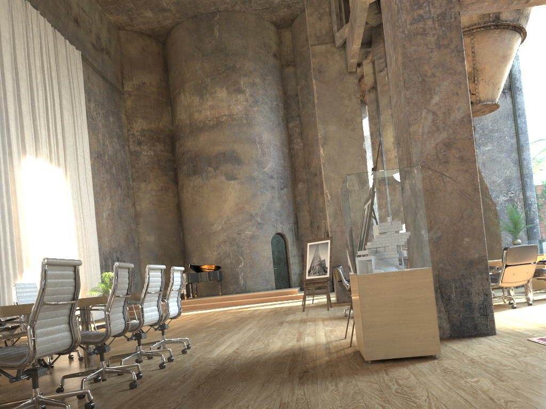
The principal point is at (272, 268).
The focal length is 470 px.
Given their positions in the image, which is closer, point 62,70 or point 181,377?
point 181,377

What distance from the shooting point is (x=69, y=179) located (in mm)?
13426

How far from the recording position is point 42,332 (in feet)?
9.39

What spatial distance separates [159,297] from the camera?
195 inches

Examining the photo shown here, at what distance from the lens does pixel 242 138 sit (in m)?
18.5

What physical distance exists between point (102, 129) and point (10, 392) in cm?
1432

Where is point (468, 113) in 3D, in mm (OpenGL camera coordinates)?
(1924, 1519, -4612)

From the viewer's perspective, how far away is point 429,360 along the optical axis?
12.1 ft

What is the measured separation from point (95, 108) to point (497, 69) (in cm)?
1289

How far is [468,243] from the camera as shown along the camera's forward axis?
4.59 metres

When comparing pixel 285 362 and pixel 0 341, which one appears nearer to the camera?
pixel 285 362

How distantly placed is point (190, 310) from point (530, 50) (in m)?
14.7

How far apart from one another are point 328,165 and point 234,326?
532 centimetres

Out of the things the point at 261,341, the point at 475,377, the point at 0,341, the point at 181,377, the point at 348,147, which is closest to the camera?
the point at 475,377

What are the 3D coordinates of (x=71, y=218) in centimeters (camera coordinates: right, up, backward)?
(-575, 141, -1339)

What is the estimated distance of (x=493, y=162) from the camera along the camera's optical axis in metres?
10.8

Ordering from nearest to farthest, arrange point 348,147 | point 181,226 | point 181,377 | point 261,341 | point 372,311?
point 372,311, point 181,377, point 261,341, point 348,147, point 181,226

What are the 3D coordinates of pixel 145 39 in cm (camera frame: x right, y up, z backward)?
(-536, 966, -1976)

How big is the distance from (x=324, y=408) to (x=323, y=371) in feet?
3.30

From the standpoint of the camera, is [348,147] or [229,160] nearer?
[348,147]

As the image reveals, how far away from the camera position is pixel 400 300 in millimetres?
3741

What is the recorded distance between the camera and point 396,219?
56698 mm

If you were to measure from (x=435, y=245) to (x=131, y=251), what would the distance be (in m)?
15.3
